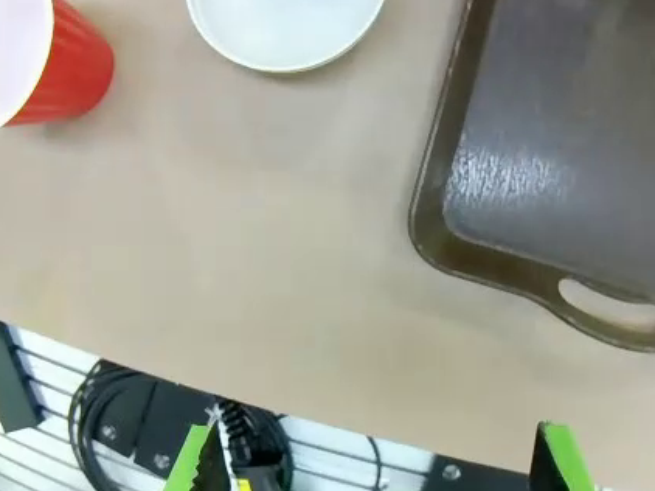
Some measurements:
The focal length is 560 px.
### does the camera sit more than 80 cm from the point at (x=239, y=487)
no

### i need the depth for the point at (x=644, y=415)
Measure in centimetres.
33.7 cm

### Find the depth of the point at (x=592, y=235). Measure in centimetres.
32.3 cm

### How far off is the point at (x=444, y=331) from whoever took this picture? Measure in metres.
0.345 m

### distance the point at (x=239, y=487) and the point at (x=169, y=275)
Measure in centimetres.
24.3 cm

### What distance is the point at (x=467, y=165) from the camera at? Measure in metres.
0.327 m

